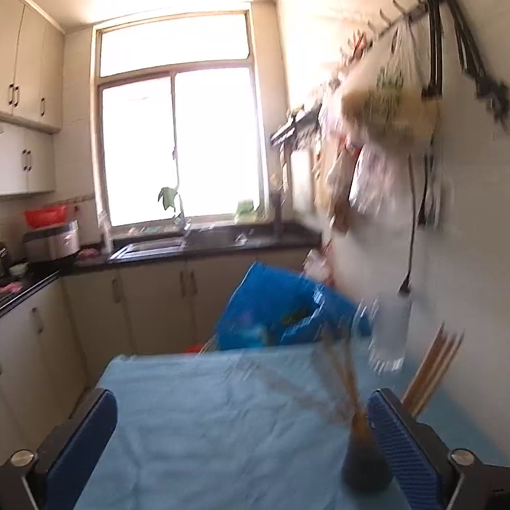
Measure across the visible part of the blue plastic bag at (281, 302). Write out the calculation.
True size ≈ 37.7 cm
Endpoints: (226, 307), (346, 298)
Apparent size = √((346 − 226)² + (307 − 298)²) = 120 px
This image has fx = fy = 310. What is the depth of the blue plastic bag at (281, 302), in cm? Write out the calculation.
Distance = focal length × true size ÷ apparent size = 310 × 37.7 ÷ 120 = 97.4 cm
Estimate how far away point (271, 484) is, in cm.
37.4
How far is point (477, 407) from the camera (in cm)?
51.8
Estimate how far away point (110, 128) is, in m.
1.86
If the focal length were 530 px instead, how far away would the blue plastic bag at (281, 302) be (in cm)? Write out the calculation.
Distance = focal length × true size ÷ apparent size = 530 × 37.7 ÷ 120 = 166.5 cm
